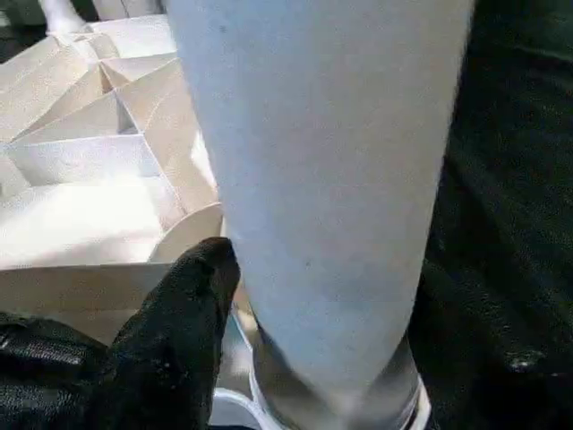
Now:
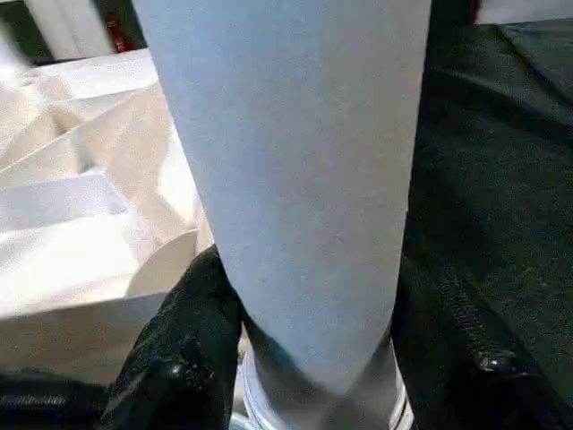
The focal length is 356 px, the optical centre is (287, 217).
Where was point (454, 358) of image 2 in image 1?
on the gripper
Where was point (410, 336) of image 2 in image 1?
on the gripper
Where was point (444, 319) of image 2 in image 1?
on the gripper
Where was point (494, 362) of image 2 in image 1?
on the gripper
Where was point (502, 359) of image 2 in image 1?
on the gripper
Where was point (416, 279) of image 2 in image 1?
on the gripper
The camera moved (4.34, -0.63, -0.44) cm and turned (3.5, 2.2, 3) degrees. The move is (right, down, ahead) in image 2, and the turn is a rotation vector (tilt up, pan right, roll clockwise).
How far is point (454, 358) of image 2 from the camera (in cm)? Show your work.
Match in image 1: it moves with the camera, so can't triangulate
Estimated depth: about 6.8 cm
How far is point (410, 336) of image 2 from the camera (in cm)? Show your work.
Match in image 1: it moves with the camera, so can't triangulate
Estimated depth: about 8.3 cm
